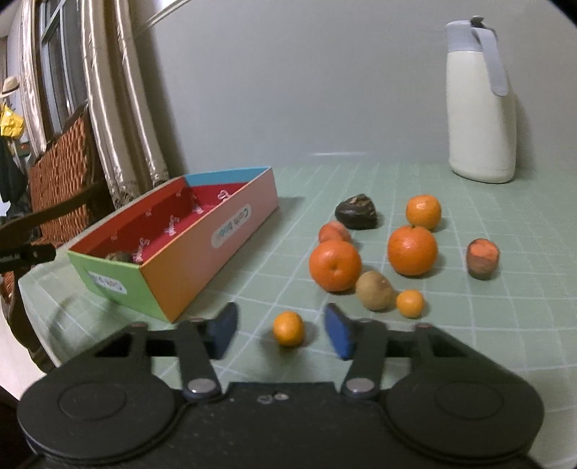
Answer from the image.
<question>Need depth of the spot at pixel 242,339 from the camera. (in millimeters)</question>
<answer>174 mm</answer>
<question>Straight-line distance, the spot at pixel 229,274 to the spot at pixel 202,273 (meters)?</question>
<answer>0.027 m</answer>
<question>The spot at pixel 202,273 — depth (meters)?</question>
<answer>0.232 m</answer>
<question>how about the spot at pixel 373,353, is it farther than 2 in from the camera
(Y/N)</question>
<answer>Y</answer>
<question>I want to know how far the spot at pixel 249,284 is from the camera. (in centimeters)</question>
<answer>22.9 cm</answer>
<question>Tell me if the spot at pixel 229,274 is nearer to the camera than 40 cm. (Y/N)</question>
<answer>Y</answer>
